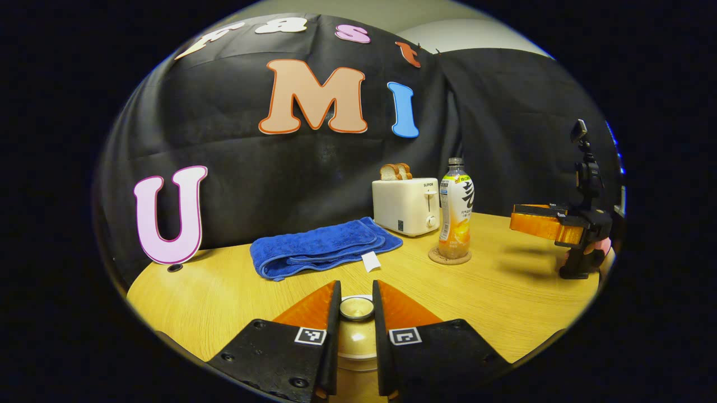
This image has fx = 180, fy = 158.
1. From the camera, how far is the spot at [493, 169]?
About 83.9 centimetres.
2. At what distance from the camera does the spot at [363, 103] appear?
About 59.5 centimetres.
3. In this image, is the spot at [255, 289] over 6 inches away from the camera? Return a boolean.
True
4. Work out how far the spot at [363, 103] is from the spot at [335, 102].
About 13.1 centimetres.
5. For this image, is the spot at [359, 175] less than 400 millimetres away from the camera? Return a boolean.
False
